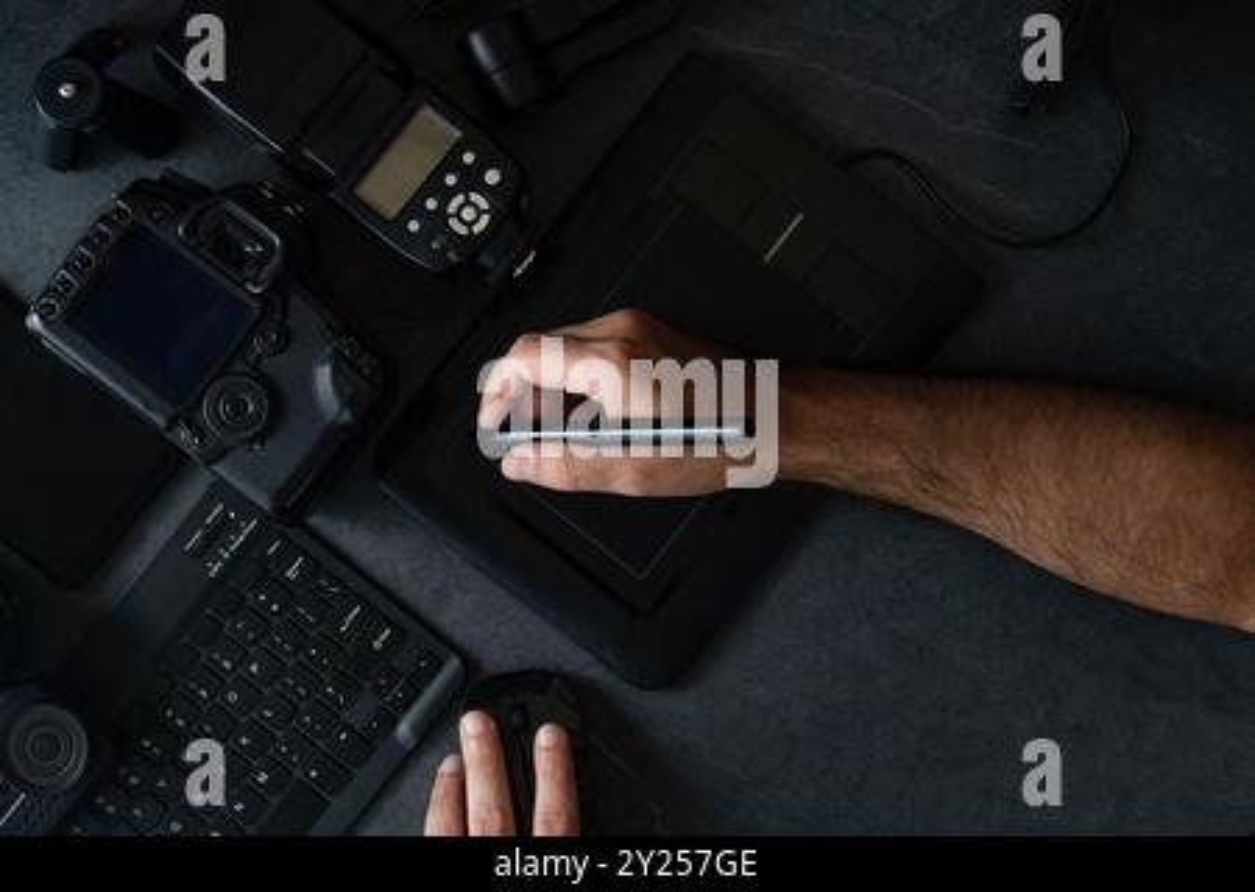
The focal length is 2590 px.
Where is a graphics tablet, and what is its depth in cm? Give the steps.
Pixel: (706, 277)
Opposite edges: (528, 600), (812, 149)
Size in the image = sqrt((812 - 528)^2 + (600 - 149)^2) = 533 px
Real size: about 24.5 cm
Depth = focal length * real size / size in the image = 2590 * 24.5 / 533 = 119.1 cm
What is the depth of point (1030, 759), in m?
1.204
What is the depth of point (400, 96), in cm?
115.0
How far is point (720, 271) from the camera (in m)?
1.191
